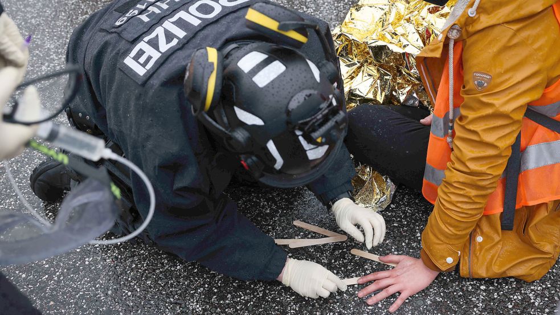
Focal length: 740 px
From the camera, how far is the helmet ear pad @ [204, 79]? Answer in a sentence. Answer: I'd say 1.17 metres.
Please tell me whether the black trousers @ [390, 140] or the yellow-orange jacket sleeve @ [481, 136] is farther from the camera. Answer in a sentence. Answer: The more distant is the black trousers.
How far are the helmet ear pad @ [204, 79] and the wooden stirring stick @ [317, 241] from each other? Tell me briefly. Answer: ~0.58 metres
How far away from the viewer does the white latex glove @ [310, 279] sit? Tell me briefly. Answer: Around 1.48 metres.
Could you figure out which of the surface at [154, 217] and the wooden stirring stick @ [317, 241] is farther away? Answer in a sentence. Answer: The wooden stirring stick @ [317, 241] sits farther back.
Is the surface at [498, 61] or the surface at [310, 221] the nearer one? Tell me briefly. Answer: The surface at [498, 61], by the look of it.
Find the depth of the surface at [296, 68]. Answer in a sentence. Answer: Its depth is about 1.21 metres.
